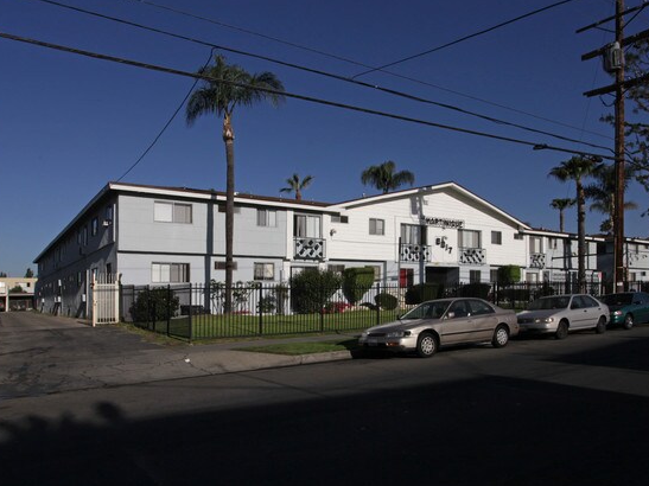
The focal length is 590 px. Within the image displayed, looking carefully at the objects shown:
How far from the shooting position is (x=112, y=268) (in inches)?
1100

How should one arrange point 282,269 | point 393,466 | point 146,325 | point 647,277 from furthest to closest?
point 647,277 → point 282,269 → point 146,325 → point 393,466

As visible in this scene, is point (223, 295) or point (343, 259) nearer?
point (223, 295)

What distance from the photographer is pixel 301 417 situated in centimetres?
750

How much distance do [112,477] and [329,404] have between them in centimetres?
369

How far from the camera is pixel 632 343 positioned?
53.3ft

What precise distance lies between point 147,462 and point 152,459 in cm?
12

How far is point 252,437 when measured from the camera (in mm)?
6523

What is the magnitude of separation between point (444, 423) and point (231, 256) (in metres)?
22.2

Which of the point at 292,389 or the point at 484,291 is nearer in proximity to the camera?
the point at 292,389

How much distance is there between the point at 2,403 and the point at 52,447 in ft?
11.9

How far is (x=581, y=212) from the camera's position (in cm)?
4002

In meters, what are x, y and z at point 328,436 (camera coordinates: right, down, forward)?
(0.04, 2.15, 6.52)

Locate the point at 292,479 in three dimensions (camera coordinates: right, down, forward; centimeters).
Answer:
(-28, 206, 511)

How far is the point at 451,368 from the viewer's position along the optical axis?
39.0 feet

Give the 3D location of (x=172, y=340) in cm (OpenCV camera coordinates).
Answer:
(-432, 278, 1667)

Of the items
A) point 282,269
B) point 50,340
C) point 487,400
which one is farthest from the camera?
point 282,269

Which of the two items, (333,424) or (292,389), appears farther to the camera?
(292,389)

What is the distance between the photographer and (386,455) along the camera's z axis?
18.9 ft

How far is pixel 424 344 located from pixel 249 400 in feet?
19.2

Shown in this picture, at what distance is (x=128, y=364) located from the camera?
513 inches

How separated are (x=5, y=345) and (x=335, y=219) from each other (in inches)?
830

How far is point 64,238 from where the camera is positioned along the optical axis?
44221 millimetres
